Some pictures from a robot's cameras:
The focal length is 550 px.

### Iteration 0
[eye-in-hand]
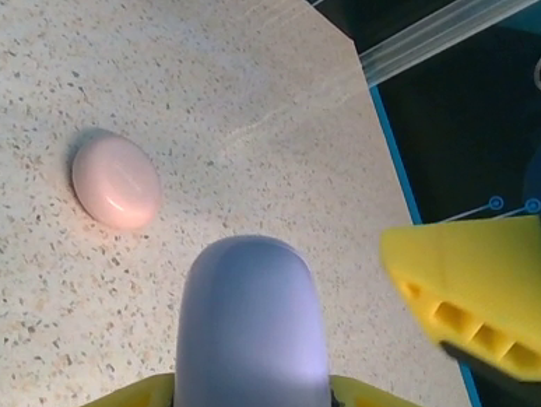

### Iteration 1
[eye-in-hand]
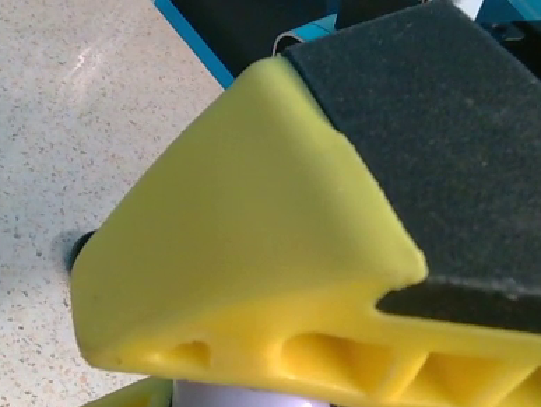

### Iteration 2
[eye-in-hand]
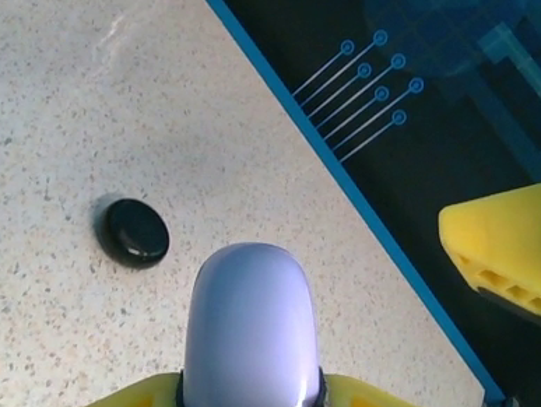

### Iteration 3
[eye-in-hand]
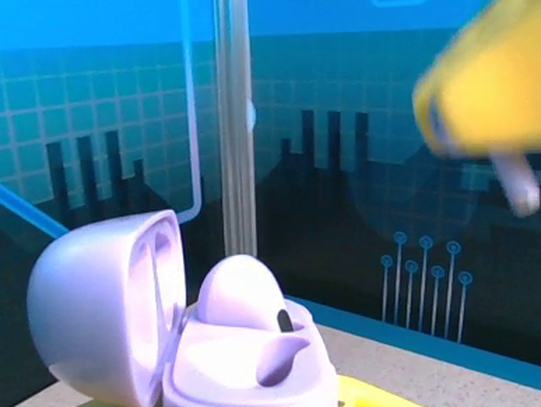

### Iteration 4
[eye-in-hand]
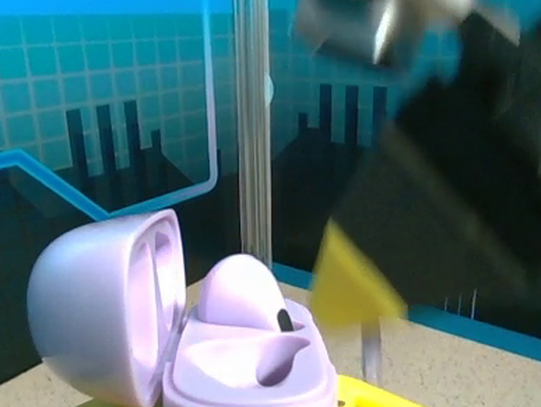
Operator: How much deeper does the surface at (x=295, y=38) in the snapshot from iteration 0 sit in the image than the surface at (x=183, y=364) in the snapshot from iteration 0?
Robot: 0.525 m farther.
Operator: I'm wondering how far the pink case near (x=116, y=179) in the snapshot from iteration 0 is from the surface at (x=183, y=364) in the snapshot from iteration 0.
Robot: It's about 0.204 m.
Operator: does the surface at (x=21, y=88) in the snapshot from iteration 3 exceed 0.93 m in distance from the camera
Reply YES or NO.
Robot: NO.
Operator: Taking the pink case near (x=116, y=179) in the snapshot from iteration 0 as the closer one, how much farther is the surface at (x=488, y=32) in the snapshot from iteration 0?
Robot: Just about 0.488 m.
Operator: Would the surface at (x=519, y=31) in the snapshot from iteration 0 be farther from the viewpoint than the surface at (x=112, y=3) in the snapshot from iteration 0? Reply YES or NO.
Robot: YES.
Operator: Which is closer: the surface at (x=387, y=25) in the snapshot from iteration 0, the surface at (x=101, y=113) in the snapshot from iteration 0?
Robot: Looks like the surface at (x=101, y=113) in the snapshot from iteration 0.
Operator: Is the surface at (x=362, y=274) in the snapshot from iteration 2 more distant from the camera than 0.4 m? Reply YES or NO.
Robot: YES.
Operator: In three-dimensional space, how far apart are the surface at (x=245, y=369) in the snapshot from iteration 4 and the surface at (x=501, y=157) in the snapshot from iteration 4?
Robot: roughly 0.110 m
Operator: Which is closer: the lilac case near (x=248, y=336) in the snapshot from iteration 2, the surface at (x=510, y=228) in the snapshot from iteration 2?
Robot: That would be the lilac case near (x=248, y=336) in the snapshot from iteration 2.
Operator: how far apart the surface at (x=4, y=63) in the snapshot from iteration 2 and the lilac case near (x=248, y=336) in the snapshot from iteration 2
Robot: Around 0.362 m.
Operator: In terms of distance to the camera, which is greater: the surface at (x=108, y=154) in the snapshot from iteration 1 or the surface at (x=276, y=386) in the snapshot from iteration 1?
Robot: The surface at (x=108, y=154) in the snapshot from iteration 1 is more distant.
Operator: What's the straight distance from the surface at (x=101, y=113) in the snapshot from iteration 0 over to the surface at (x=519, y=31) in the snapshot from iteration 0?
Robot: ~0.623 m
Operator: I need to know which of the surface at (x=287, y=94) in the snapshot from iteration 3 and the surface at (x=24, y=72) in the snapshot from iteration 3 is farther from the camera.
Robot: The surface at (x=287, y=94) in the snapshot from iteration 3 is the farther one.
